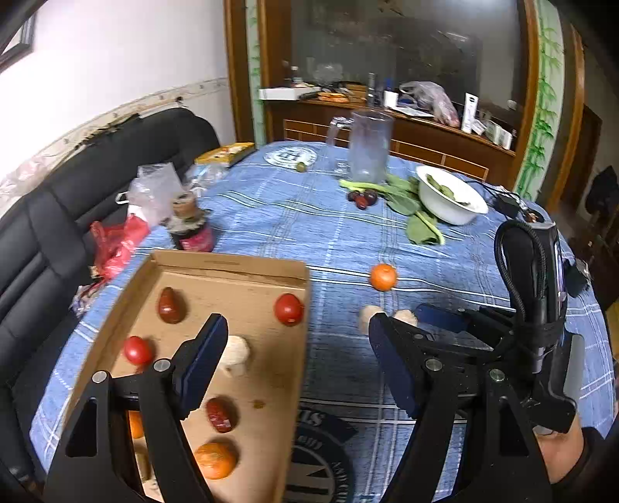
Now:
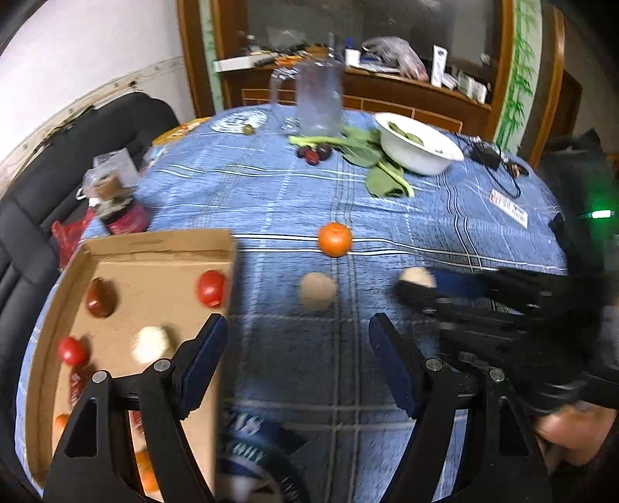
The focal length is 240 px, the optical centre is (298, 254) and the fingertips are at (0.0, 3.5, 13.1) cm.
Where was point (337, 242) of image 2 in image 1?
[387, 280]
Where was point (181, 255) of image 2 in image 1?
[254, 278]
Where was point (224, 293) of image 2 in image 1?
[299, 314]
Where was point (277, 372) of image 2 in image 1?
[337, 378]
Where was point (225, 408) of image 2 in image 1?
[297, 405]
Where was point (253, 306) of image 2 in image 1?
[319, 325]
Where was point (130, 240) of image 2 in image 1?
[205, 258]
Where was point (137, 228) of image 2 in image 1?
[206, 247]
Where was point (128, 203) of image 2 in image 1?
[202, 224]
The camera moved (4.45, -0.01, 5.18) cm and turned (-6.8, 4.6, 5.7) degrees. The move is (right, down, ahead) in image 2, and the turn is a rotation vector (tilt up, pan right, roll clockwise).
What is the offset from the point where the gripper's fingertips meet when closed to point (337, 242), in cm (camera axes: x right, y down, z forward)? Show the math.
In image 1: (387, 280)
Lens distortion: too large to triangulate
Depth ≈ 21.2 cm
Right of the camera = (x - centre x) · depth / focal length = (337 - 298) · 21.2 / 240 = 3.4 cm
Down from the camera = (y - centre y) · depth / focal length = (242 - 254) · 21.2 / 240 = -1.1 cm
From the fingertips = (right, down, depth) - fingertips = (3.4, -1.1, 21.2) - (0.0, 3.5, 13.1) = (3.4, -4.6, 8.1) cm
Would closing now pinch that exact spot? no
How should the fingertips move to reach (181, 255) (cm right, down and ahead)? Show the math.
In image 1: (254, 278)
Lens distortion: too large to triangulate
Depth ≈ 21.6 cm
Right of the camera ≈ -11.5 cm
Down from the camera ≈ 0.2 cm
From the fingertips = (right, down, depth) - fingertips = (-11.5, 0.2, 21.6) - (0.0, 3.5, 13.1) = (-11.5, -3.3, 8.5) cm
Would closing now pinch that exact spot? no
